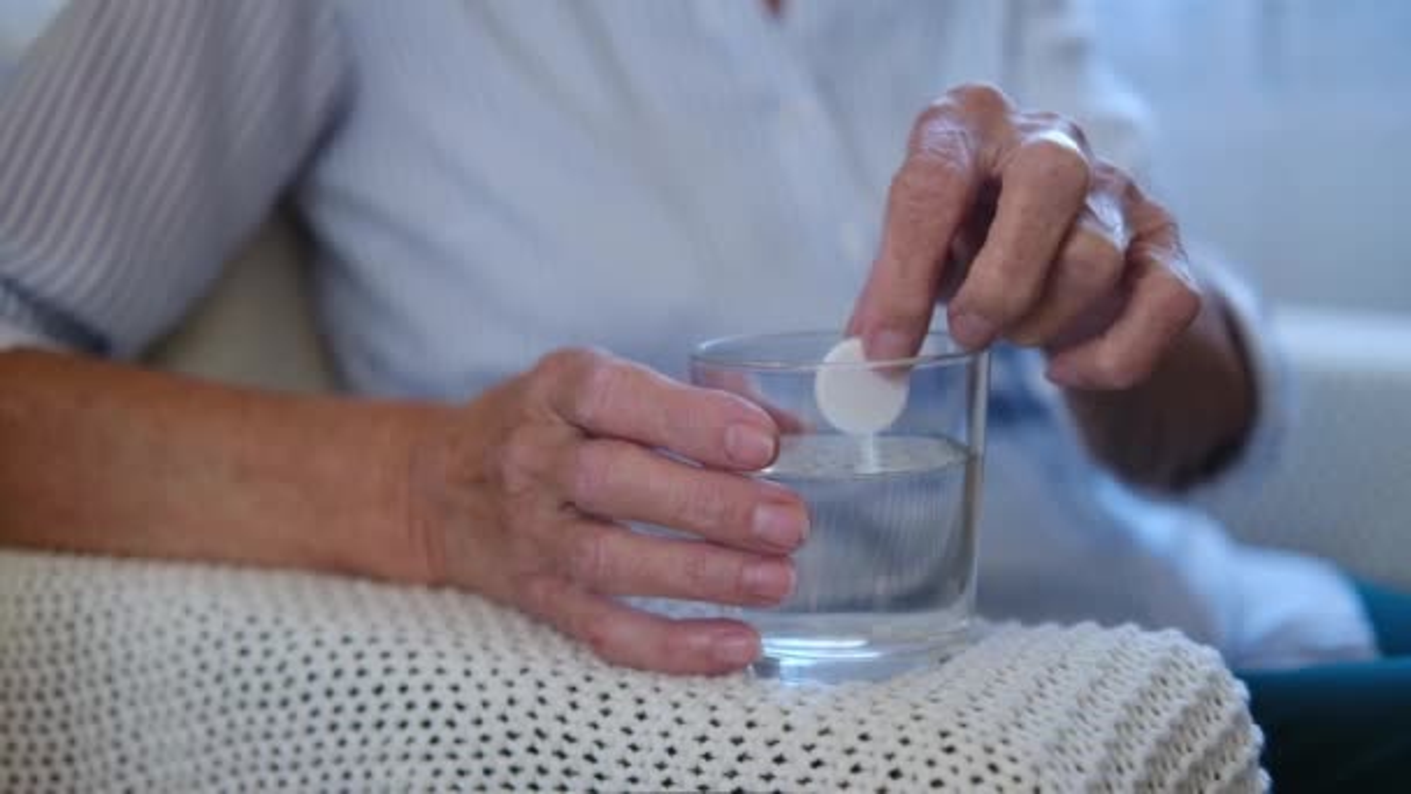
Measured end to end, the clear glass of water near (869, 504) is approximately 9 centimeters.
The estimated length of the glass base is 6 centimeters.
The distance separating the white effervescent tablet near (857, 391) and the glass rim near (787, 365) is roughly 2 centimeters.
